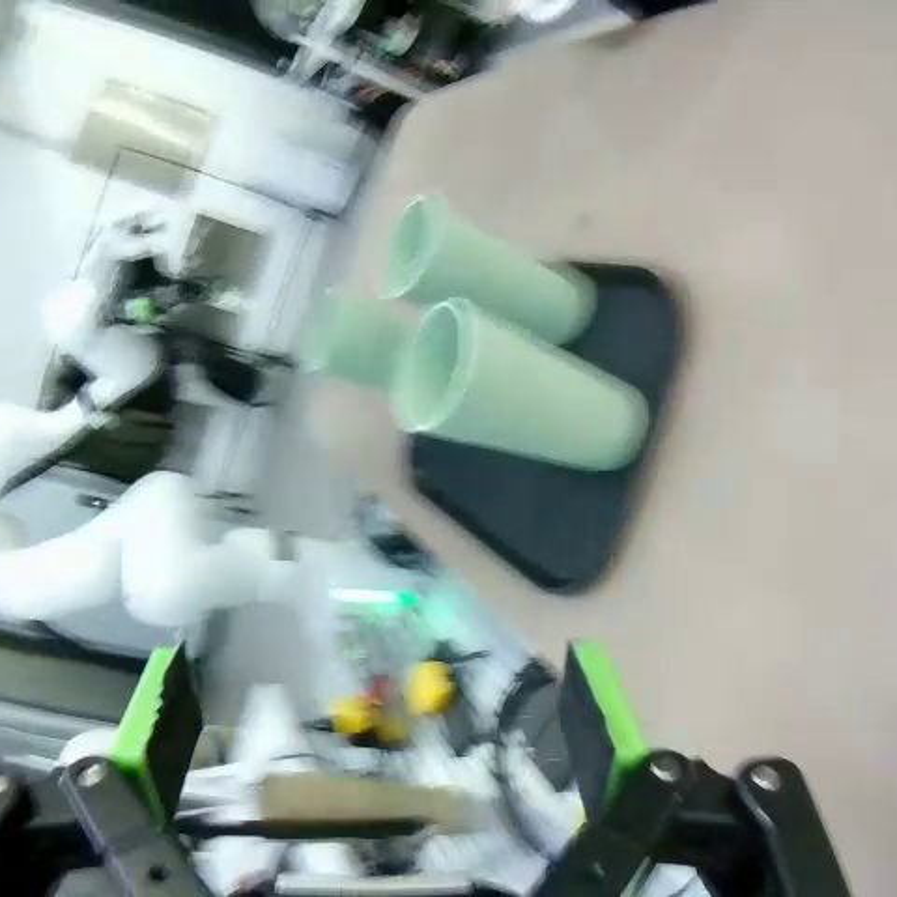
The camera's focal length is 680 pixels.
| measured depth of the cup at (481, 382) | 39 cm. |
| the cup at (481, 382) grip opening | 8 cm. |
